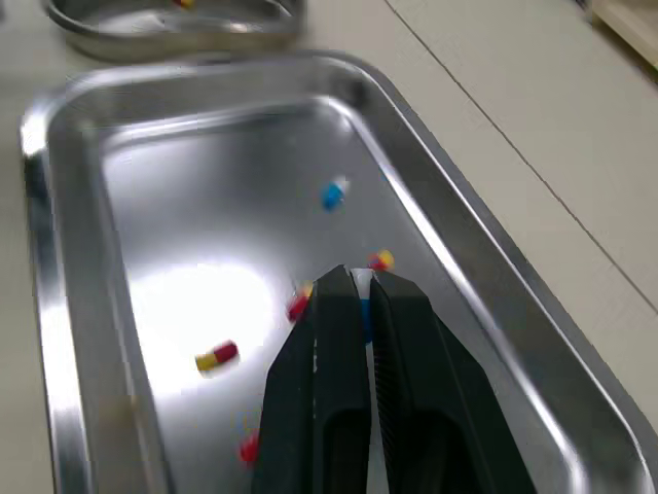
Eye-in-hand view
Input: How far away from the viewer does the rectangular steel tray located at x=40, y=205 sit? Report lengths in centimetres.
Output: 17.2 cm
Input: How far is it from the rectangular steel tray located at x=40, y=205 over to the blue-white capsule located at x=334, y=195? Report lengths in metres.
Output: 0.144 m
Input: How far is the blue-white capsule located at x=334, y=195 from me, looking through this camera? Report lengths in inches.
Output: 9.2 in
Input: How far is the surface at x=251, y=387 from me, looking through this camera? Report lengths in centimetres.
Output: 17.3 cm
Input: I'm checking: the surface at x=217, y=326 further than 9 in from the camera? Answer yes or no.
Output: no
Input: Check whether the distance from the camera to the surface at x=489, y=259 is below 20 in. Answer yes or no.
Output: yes
